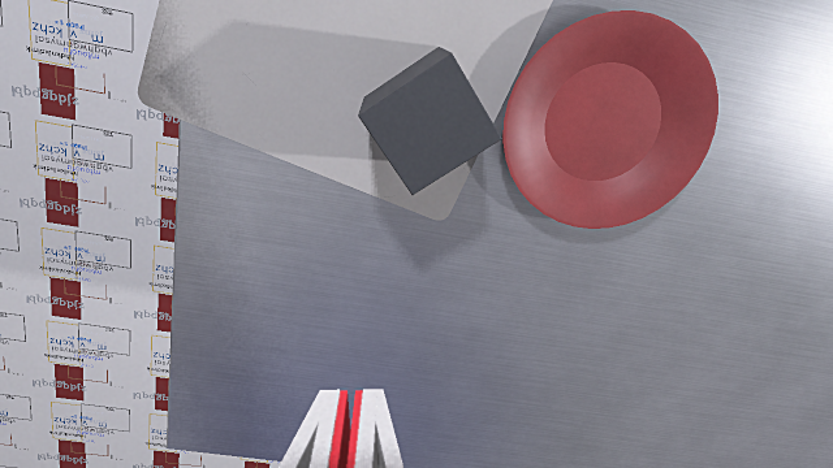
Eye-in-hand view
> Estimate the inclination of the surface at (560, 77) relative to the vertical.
65°.
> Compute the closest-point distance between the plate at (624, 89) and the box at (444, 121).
1.5 cm.
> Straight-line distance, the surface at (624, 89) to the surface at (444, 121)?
16.6 cm.
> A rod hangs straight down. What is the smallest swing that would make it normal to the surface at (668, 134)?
26°.
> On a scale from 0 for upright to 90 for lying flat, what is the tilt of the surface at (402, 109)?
90°.
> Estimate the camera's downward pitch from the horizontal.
68°.
